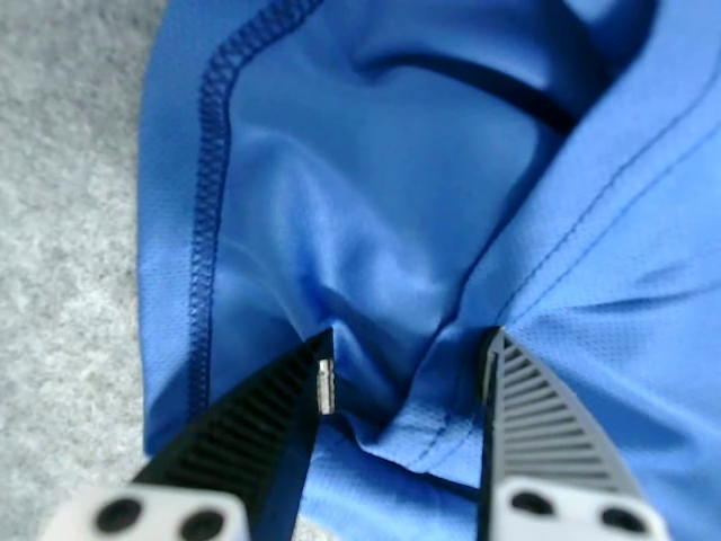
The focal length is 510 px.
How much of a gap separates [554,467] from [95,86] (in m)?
0.11

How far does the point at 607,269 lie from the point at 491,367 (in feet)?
0.12

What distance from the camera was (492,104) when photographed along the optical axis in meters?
0.11

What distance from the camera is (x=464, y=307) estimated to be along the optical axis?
0.410 feet

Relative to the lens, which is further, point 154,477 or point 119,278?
point 119,278

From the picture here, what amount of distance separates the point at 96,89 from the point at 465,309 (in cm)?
9.4

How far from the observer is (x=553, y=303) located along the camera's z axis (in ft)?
0.41

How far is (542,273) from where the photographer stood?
0.380 ft

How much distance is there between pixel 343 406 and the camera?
0.14 m

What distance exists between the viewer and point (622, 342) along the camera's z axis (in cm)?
12.7

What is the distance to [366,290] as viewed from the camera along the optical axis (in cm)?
12.7

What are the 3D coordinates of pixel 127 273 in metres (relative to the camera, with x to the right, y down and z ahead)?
(-0.054, 0.002, 0.123)

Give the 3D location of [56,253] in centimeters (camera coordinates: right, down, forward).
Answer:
(-7.0, -0.3, 12.1)

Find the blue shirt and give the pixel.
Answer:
(394, 169)

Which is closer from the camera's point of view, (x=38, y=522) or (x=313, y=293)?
(x=313, y=293)

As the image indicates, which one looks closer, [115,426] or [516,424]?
[516,424]

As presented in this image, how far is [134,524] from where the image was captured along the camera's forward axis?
71mm

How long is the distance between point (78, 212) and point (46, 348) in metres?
0.04
